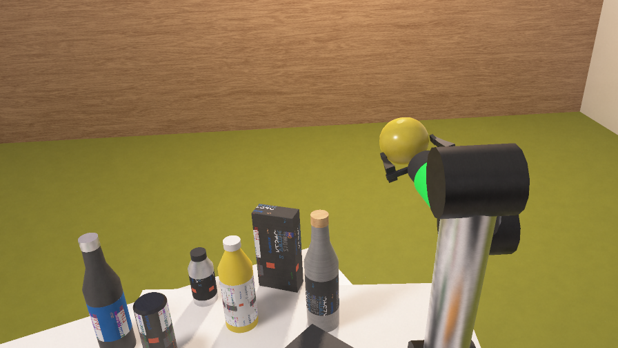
[request] How far off is the box at pixel [278, 247] from whoever took this picture?
[reply] approx. 95.8 cm
[request] Which is nearer to us in this shot, point [63, 321] or the bottle at pixel [321, 275]?
[reply] the bottle at pixel [321, 275]
[request] Which sits further from the lens, point [212, 339] or point [485, 206]?
[reply] point [212, 339]
[request] Of point [155, 315] and point [218, 230], which sits deeper in the scene?
[reply] point [218, 230]
[request] In this picture, how far from the camera is point [154, 326]?
[reply] approx. 77.9 cm
